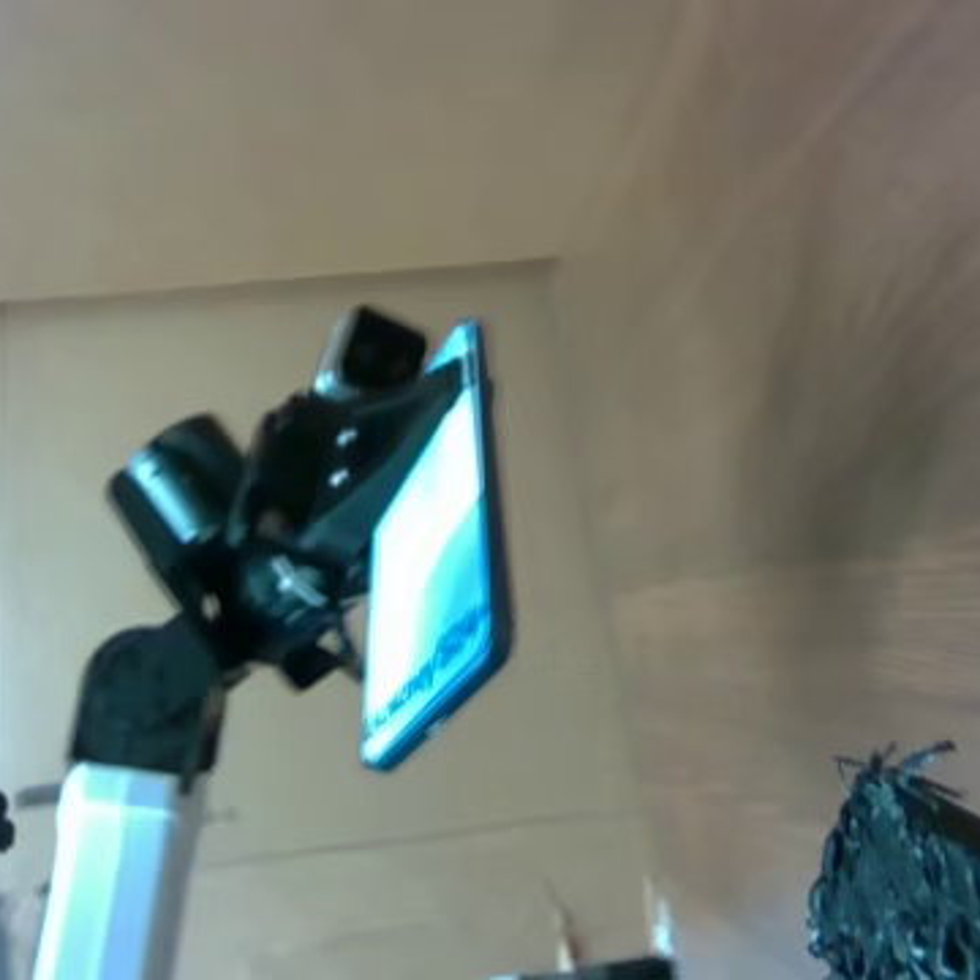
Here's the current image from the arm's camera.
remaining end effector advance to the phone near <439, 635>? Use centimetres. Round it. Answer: 13
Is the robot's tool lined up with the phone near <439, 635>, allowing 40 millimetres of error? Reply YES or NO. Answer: NO.
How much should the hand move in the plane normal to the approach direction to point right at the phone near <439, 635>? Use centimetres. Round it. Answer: 1 right, 7 down
